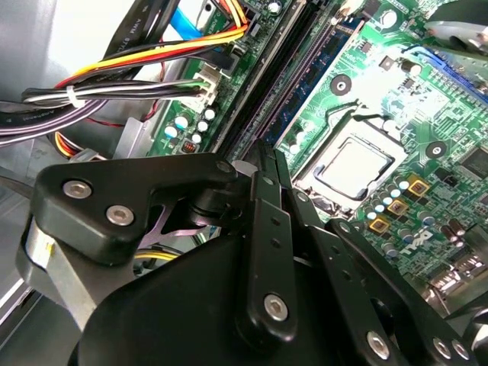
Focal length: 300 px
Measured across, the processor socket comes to 6 cm.
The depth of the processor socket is 19 cm.
